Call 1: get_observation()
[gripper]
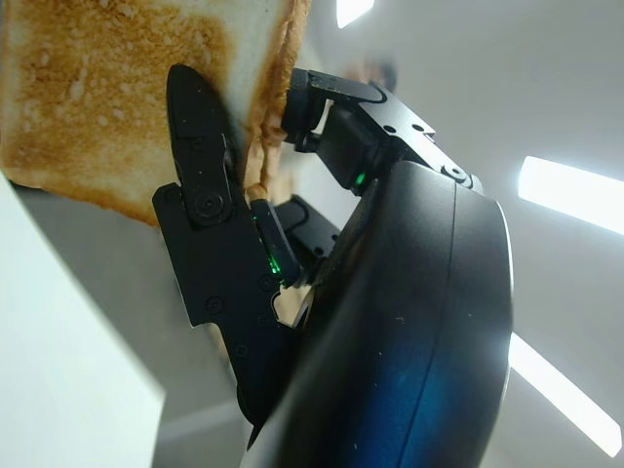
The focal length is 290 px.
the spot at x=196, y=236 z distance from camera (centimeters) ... 7.8
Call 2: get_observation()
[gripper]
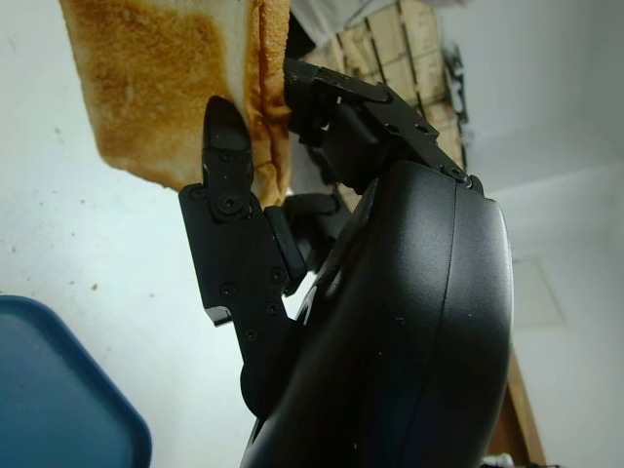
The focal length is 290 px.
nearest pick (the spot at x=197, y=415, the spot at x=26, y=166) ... spot at x=26, y=166
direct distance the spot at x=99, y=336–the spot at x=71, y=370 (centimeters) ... 2.9
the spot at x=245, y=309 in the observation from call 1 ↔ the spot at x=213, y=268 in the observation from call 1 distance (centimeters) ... 1.4
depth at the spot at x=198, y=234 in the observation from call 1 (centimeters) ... 7.8
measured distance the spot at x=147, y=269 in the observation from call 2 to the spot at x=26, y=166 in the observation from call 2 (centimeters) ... 12.0
